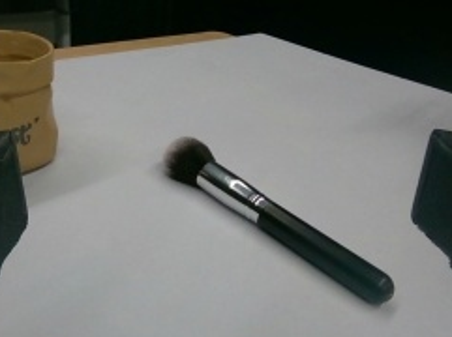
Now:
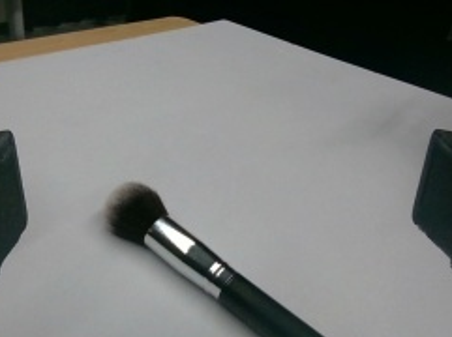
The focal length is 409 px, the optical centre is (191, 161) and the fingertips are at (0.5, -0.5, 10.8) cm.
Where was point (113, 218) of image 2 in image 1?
[171, 161]
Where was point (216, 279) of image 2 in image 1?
[255, 206]
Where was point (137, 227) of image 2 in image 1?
[191, 169]
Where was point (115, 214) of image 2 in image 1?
[173, 158]
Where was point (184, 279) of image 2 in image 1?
[229, 209]
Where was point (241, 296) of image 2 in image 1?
[275, 218]
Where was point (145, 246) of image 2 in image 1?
[196, 185]
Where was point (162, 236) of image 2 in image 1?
[211, 175]
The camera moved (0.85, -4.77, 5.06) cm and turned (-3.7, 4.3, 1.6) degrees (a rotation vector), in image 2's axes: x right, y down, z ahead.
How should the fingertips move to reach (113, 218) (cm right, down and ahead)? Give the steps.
In image 1: (171, 161)
Lens distortion: small
Corrected for the turn = (171, 161) rotated by (3.7, -4.3, -1.6) degrees = (140, 135)
Parallax in y = 135 - 218 = -83 px
Pixels from centre = 135 - 161 = -26 px
Depth = (focal length * move down - pixels from centre * move ahead) / parallax = (409 * (-4.77) - (-26) * 5.06) / (-83) = (-1950.93 - (-131.56)) / (-83) = -1819.37 / (-83) = 21.9 cm
Right of the camera = (x - centre x) * depth / focal length = (113 - 191) * 21.9 / 409 = -4.2 cm
Down from the camera = (y - centre y) * depth / focal length = (218 - 161) * 21.9 / 409 = 3.1 cm
Offset = (right, down, depth) - fingertips = (-4.2, 3.1, 21.9) - (0.5, -0.5, 10.8) = (-4.7, 3.6, 11.1) cm
If I closed now, would that point be between the fingertips? no
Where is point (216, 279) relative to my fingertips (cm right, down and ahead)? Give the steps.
In image 1: (255, 206)
Lens distortion: small
Corrected for the turn = (255, 206) rotated by (3.7, -4.3, -1.6) degrees = (224, 178)
Parallax in y = 178 - 279 = -101 px
Pixels from centre = 178 - 161 = 17 px
Depth = (focal length * move down - pixels from centre * move ahead) / parallax = (409 * (-4.77) - 17 * 5.06) / (-101) = (-1950.93 - 86.02) / (-101) = -2036.95 / (-101) = 20.2 cm
Right of the camera = (x - centre x) * depth / focal length = (216 - 191) * 20.2 / 409 = 1.2 cm
Down from the camera = (y - centre y) * depth / focal length = (279 - 161) * 20.2 / 409 = 5.8 cm
Offset = (right, down, depth) - fingertips = (1.2, 5.8, 20.2) - (0.5, -0.5, 10.8) = (0.7, 6.3, 9.4) cm
If I closed now, would that point be between the fingertips? no
